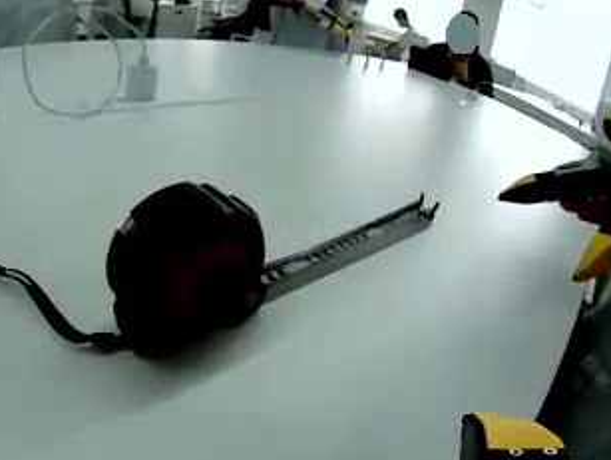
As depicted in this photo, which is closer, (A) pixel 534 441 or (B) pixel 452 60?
(A) pixel 534 441

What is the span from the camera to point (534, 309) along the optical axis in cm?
36.2

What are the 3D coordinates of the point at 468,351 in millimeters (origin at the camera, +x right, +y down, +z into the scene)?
(125, 89, 290)

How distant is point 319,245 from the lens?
1.106ft

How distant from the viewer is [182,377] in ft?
0.698

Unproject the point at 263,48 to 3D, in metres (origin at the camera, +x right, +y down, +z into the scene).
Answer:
(-0.127, -0.616, 1.338)

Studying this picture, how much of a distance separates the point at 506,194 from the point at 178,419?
1.107 ft

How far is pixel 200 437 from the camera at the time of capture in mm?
187

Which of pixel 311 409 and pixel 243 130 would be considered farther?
pixel 243 130

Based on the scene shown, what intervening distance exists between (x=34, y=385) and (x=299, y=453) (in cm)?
14.2

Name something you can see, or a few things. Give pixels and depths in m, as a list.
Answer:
- case (188, 265): 0.185 m

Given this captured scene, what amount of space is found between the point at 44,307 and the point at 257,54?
1141 millimetres

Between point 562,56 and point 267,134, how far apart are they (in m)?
5.435

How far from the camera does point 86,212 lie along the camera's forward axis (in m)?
0.315

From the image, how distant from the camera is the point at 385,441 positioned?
21.3cm

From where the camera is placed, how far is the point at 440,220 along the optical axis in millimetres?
475

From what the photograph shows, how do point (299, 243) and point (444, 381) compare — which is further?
point (299, 243)

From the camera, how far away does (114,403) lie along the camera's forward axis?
0.185 m
